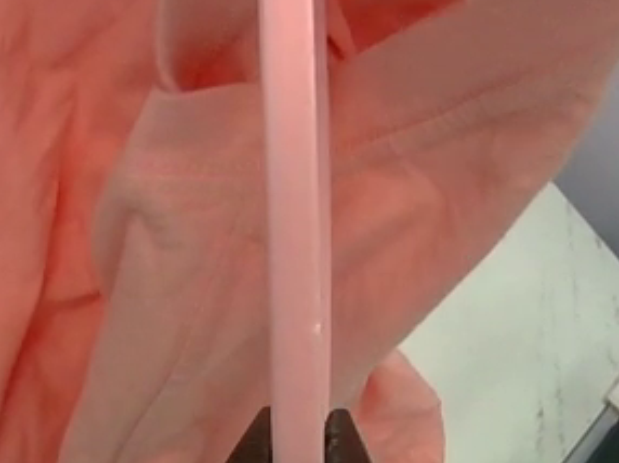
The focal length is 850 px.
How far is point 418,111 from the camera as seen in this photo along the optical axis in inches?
7.40

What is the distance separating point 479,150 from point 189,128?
0.08 metres

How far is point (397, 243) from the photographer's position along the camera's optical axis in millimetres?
194

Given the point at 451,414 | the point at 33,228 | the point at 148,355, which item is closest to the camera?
the point at 148,355

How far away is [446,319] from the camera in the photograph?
21.41 inches

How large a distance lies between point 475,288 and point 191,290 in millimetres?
367

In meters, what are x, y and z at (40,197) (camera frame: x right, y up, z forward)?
(-0.102, 0.012, 0.327)

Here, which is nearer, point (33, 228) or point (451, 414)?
point (33, 228)

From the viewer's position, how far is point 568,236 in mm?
671

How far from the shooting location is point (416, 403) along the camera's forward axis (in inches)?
17.82

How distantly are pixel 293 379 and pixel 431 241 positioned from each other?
9.4 cm

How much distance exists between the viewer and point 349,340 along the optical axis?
197 mm

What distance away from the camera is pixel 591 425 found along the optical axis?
553mm

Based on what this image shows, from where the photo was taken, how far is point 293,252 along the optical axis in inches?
4.26

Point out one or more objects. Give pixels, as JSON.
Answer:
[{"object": "hanger", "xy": [293, 135]}]

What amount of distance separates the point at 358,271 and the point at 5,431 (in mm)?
204

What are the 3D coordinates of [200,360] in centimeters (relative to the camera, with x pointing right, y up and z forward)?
(-3.1, -3.8, 24.3)
